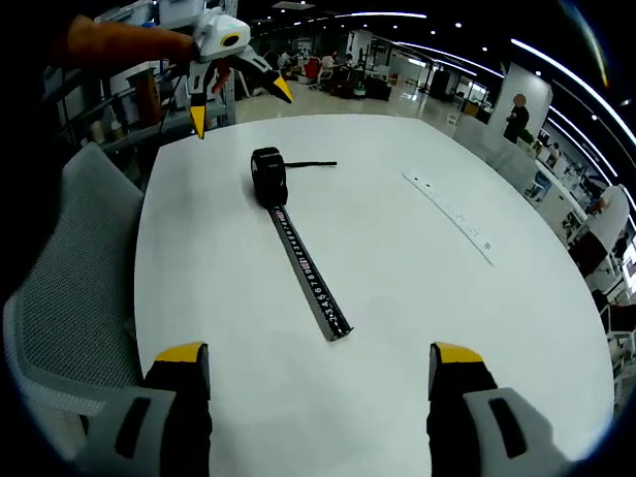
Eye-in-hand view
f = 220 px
> Tell me the distance between the surface at (237, 98) and the case located at (267, 173). Reply in plain English.
I get 425 centimetres.
> I want to know how far the blade located at (309, 268) is from the camera. Reply in plain English.
Somewhere near 28 centimetres.
> Which one is closer up, the case located at (267, 173) or the surface at (197, 331)? Reply in plain English.
the surface at (197, 331)
> Need the closer of the surface at (470, 266) and the surface at (485, 186) to the camera. Reply in plain English.
The surface at (470, 266) is nearer the lens.
> Depth-wise, which is further back, the surface at (237, 98) or the surface at (134, 235)? Reply in plain English.
The surface at (237, 98), by depth.
> how far apart the surface at (485, 186) and the blade located at (309, 268)
Reply in plain English.
Around 67 centimetres, point to point.
